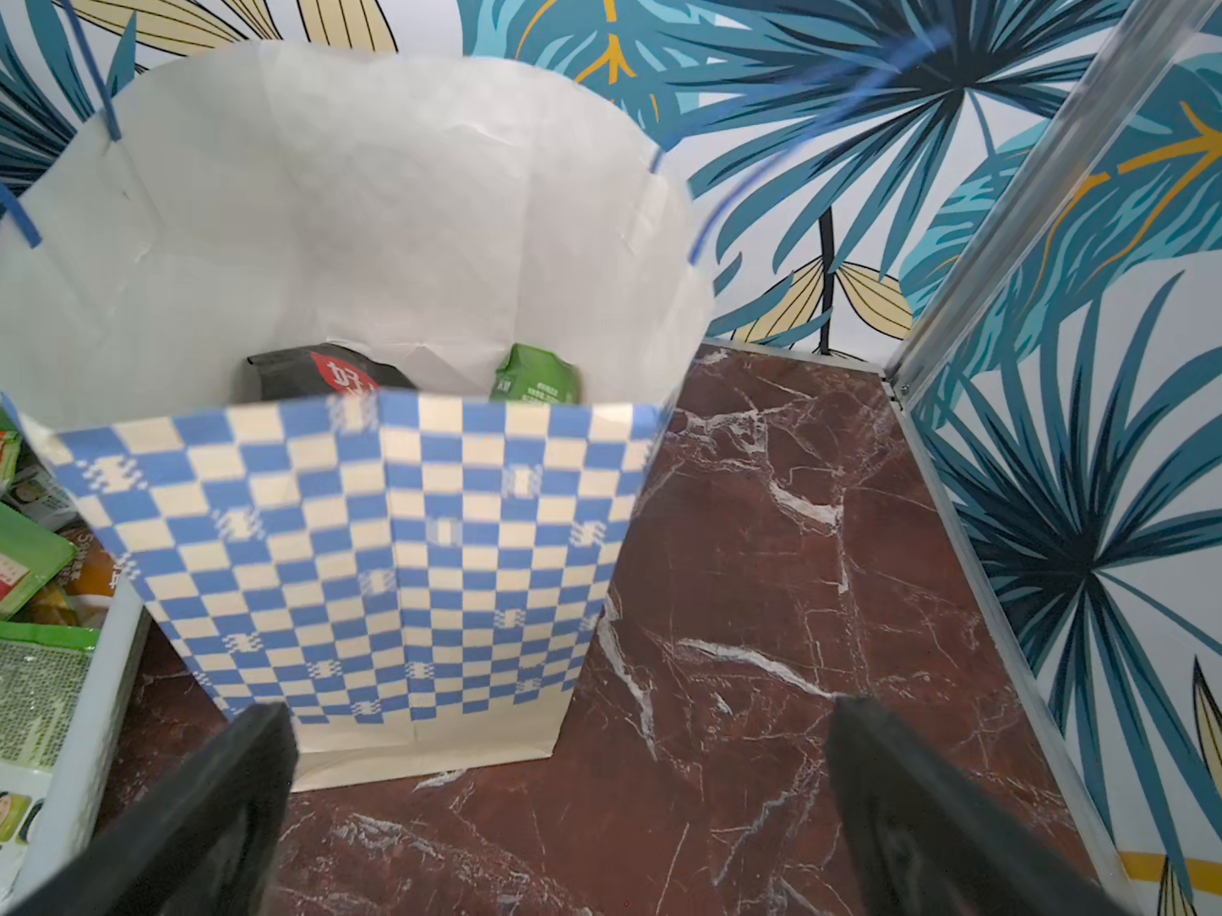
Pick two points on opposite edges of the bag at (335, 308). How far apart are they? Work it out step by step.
Actual size ≈ 30.2 cm
Edge pixels: (199, 680), (427, 58)
Size in pixels = sqrt((427 - 199)^2 + (680 - 58)^2) = 662 px
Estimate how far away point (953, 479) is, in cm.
60.4
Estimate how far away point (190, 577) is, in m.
0.175
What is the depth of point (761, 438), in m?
0.553
